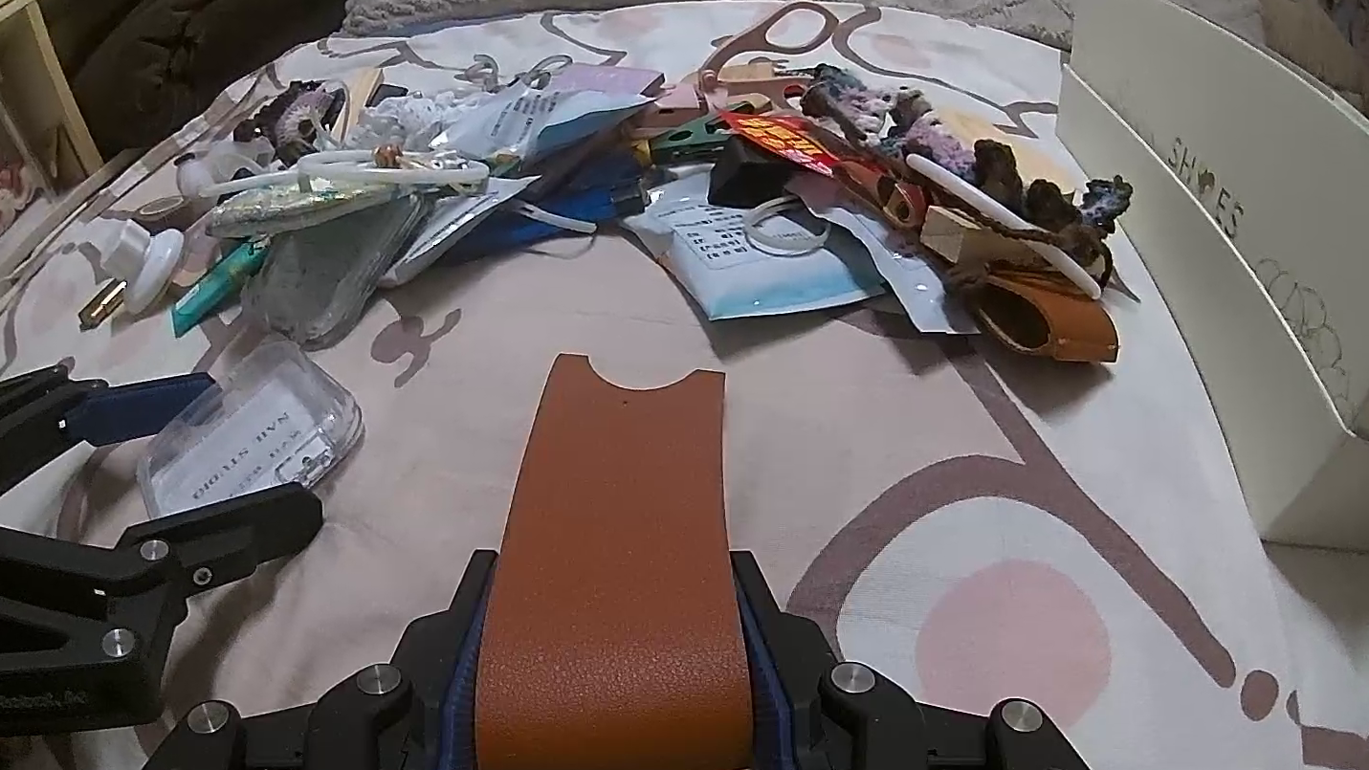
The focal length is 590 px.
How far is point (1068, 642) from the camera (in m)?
0.09
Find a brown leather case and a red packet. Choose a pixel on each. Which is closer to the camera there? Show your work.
Brown leather case: pixel (610, 680), depth ≈ 8.7 cm
Red packet: pixel (786, 136), depth ≈ 20.3 cm
Depths: 8.7 < 20.3
Closer to the camera: brown leather case
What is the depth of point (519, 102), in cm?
24.1
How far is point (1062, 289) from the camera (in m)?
0.14
